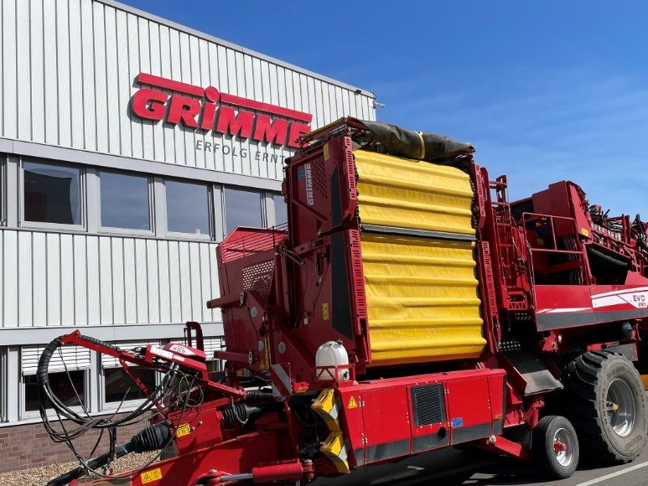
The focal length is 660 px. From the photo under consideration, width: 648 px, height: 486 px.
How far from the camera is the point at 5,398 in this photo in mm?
10367

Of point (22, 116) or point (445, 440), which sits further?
point (22, 116)

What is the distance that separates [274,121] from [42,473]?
27.9 ft

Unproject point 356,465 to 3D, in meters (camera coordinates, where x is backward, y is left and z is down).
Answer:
(-5.58, -0.28, 1.89)

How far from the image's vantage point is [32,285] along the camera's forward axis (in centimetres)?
1088

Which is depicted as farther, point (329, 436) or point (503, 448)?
point (503, 448)

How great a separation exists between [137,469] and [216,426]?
0.74 metres

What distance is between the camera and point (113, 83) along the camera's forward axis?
41.0 ft

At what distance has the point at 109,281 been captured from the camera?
1181 centimetres

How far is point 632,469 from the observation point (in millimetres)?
7695

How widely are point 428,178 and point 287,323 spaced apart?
2065 mm

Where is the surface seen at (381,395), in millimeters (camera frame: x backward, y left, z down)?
(-5770, -500, 1333)

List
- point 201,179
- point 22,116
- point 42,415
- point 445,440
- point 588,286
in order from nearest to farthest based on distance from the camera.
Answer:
1. point 42,415
2. point 445,440
3. point 588,286
4. point 22,116
5. point 201,179

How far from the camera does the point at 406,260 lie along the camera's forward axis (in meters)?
6.41

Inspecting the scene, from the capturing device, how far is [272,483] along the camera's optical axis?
18.5 feet

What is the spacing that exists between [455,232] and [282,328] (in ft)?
6.81

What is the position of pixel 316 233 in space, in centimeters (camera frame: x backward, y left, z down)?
(-640, 7, -9)

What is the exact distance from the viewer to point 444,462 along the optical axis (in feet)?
29.6

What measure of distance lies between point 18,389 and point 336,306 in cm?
685

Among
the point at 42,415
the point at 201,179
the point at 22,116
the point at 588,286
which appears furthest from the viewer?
the point at 201,179

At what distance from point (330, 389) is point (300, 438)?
28.8 inches

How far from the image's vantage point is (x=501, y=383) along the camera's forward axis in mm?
6872

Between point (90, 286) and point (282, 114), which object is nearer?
point (90, 286)
